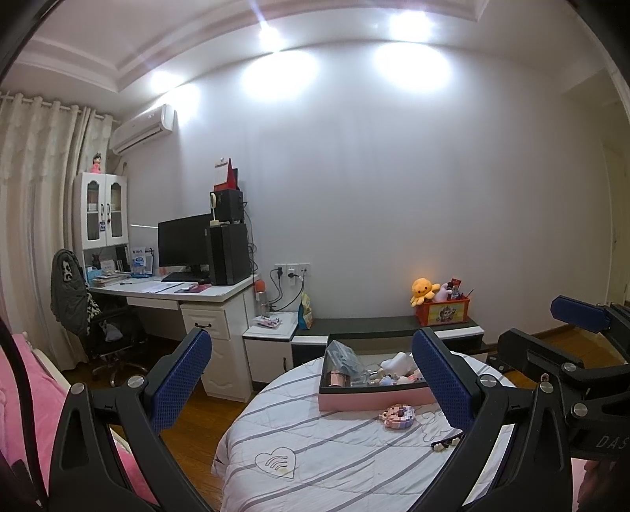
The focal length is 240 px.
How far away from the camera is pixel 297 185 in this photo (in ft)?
5.124

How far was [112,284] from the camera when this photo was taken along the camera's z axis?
1544 mm

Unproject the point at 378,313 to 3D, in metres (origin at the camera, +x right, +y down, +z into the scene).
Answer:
(0.466, 0.366, 1.581)

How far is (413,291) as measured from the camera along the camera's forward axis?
4.605 ft

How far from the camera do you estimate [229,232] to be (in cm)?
137.8

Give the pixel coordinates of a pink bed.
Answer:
(45, 407)

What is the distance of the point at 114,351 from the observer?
123.2cm

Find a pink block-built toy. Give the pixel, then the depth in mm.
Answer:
(397,416), 329 mm

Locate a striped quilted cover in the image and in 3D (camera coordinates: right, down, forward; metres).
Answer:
(315,445), at (0.009, 0.294, 0.301)

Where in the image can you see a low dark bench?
(378,327)

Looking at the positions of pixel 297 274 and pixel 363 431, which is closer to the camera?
pixel 363 431

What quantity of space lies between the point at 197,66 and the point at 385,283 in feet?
7.748

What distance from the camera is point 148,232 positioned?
1867 mm

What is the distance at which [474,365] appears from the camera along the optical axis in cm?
43.8

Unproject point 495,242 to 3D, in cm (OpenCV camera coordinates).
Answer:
(133.3, -12.2, 136.9)

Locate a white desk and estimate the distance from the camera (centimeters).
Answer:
(185, 297), 122.0 centimeters

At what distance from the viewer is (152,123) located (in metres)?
1.542

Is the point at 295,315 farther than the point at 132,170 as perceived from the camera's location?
No

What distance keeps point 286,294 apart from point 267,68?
1790mm

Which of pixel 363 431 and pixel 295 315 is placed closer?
pixel 363 431

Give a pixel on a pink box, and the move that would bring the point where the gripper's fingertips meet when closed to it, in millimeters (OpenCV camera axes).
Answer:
[374, 399], offset (117, 216, 243)

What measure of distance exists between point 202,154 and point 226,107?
0.431 m

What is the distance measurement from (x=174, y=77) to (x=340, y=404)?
2.581 m
